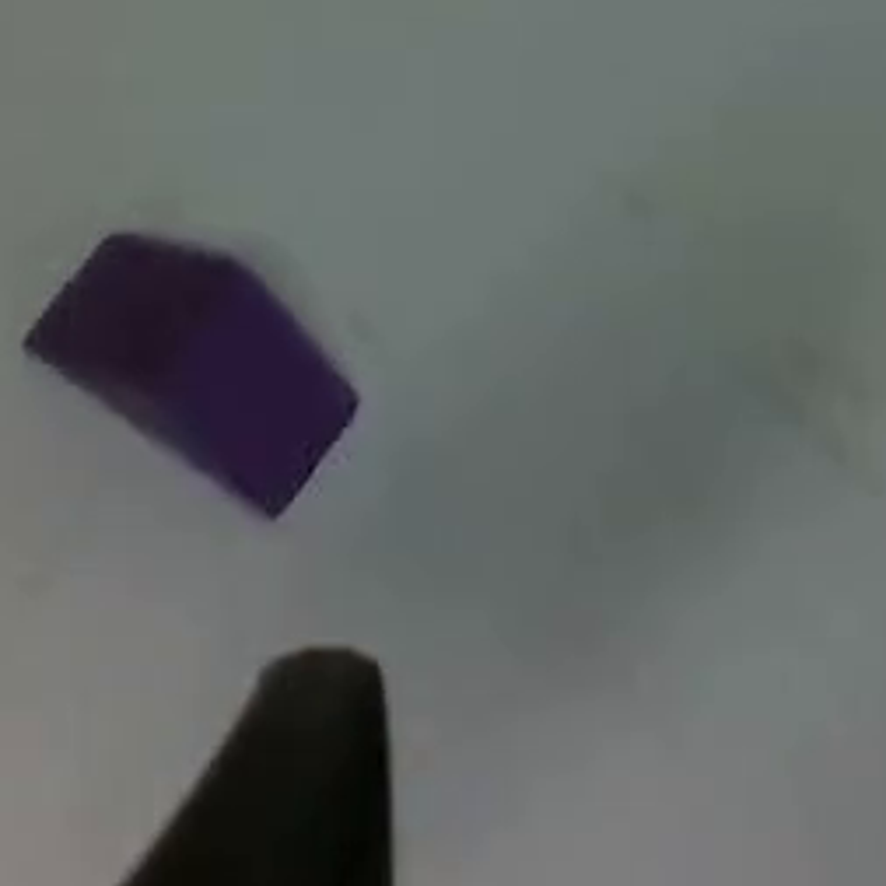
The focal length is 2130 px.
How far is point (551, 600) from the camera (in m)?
0.394
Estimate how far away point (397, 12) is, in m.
0.435
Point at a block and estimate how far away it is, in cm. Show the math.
Location: (194, 369)
Opposite edges: (78, 267), (333, 447)
Apparent size = sqrt((333 - 78)^2 + (447 - 267)^2) = 312 px
Physical size: about 5.8 cm
Depth = focal length * physical size / apparent size = 2130 * 5.8 / 312 = 39.6 cm
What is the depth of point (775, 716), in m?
0.393
